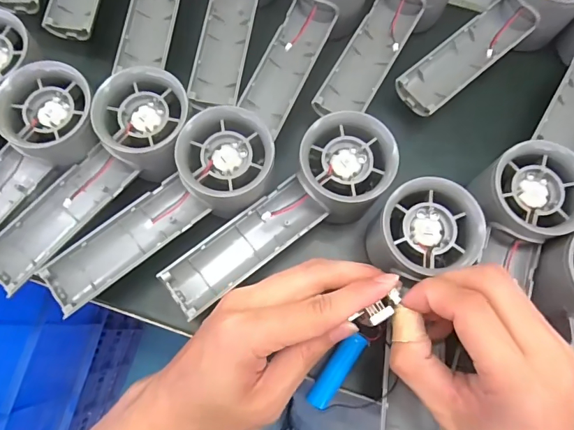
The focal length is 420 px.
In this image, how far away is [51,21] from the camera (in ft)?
0.981

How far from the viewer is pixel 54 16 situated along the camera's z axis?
0.302 m

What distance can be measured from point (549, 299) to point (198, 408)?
216 mm

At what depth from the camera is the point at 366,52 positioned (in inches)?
11.95

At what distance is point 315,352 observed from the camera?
0.220 meters

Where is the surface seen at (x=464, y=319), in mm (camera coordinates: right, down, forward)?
(80, 47, 190)

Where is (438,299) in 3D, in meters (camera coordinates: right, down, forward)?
(0.072, 0.040, 0.200)

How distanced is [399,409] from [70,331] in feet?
1.714

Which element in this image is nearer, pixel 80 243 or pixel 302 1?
pixel 80 243

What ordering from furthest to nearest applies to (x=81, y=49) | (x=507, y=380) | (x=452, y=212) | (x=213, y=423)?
1. (x=81, y=49)
2. (x=452, y=212)
3. (x=213, y=423)
4. (x=507, y=380)

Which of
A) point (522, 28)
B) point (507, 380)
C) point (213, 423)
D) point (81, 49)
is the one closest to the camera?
point (507, 380)

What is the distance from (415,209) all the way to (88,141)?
8.12 inches

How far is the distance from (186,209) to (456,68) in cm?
21.7

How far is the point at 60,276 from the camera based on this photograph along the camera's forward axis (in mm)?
258

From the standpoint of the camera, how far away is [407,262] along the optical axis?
23.5cm

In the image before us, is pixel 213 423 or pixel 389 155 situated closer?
pixel 213 423

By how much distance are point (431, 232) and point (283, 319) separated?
4.06 inches

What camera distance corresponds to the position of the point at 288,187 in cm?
27.2

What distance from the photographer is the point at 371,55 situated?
30.3 cm

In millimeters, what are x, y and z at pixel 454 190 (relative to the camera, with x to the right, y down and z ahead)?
(96, -14, 242)

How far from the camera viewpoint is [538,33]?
0.308 metres

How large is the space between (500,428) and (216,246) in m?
0.175

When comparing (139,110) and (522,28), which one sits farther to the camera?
(522,28)
